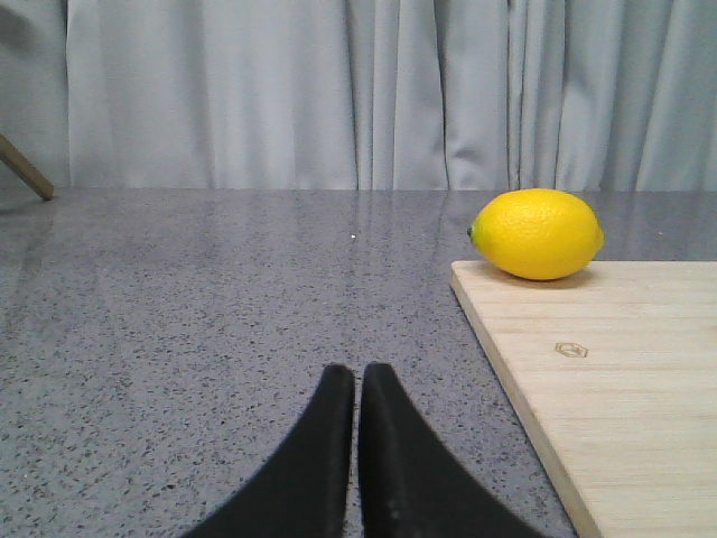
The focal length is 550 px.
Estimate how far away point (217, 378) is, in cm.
30.6
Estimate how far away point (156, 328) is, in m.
0.36
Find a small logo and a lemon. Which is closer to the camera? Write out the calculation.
Small logo: pixel (566, 348), depth ≈ 30.6 cm
Lemon: pixel (541, 234), depth ≈ 36.5 cm
Depths: 30.6 < 36.5
Closer to the camera: small logo
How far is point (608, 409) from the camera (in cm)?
25.4
